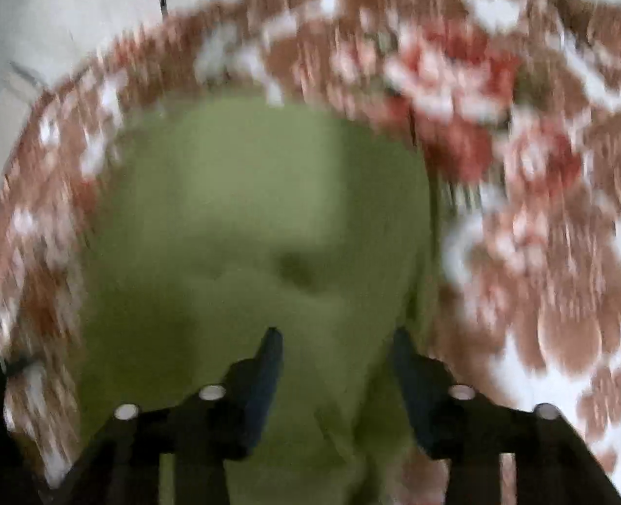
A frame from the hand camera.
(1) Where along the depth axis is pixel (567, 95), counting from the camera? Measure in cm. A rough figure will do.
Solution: 26 centimetres.
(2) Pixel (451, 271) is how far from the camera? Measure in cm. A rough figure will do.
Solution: 25 centimetres.
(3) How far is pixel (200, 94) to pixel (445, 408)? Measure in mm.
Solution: 516 millimetres.
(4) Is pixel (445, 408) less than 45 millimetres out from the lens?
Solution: No.
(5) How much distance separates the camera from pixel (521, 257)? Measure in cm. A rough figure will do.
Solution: 24 centimetres.
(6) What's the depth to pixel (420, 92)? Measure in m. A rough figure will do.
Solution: 0.33 metres.
